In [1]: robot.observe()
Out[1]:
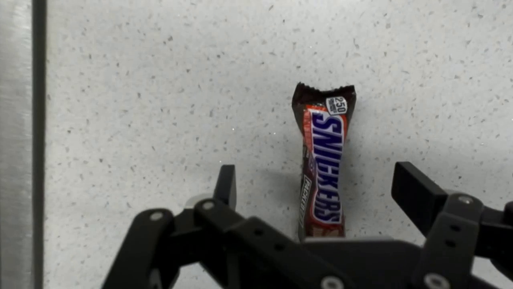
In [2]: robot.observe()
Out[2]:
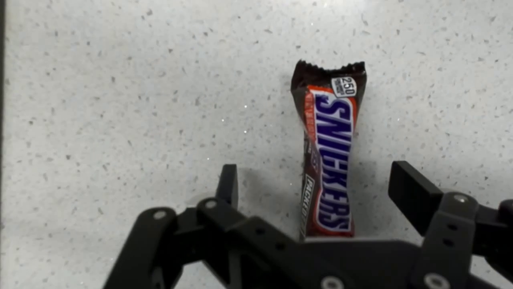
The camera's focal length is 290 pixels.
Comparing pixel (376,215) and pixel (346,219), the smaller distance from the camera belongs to pixel (346,219).
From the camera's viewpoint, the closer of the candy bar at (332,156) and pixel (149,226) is pixel (149,226).
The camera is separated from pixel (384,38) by 16 centimeters.
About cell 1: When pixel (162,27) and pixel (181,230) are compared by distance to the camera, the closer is pixel (181,230).
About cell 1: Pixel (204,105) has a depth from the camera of 19 centimeters.
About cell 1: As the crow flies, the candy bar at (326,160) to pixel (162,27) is 13 centimeters.
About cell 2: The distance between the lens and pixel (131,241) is 10 centimeters.
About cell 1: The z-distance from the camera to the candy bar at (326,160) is 17 centimeters.
